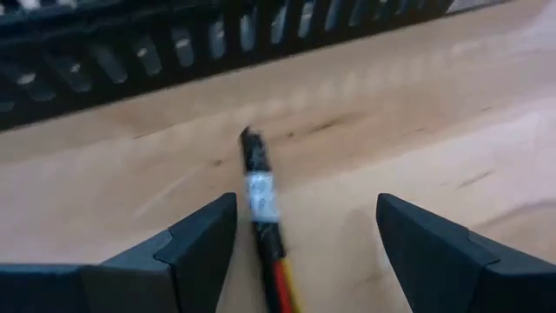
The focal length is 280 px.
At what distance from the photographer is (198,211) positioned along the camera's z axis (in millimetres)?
88

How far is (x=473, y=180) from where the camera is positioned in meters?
0.14

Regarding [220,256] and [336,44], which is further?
[336,44]

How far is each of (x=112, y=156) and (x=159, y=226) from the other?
1.60 inches

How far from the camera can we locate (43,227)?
113 millimetres

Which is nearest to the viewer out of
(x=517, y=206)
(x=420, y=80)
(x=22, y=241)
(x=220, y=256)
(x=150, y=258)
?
(x=150, y=258)

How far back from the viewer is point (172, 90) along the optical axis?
0.14m

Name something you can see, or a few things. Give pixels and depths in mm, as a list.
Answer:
- white label (259, 182): 116 mm

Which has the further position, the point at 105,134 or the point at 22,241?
the point at 105,134

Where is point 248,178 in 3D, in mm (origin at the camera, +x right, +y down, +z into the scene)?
(-13, 8, 118)

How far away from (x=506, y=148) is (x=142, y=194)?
18.0 cm

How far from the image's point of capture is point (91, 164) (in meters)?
0.12

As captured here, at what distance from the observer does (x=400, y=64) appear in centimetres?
16.3

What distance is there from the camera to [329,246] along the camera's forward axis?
11.8cm

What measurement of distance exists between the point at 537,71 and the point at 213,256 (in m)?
0.21

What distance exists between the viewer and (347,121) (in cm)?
14.4

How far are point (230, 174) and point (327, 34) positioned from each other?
0.307 ft

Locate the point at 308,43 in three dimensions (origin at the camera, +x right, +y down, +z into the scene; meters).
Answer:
(0.016, -0.063, 0.154)
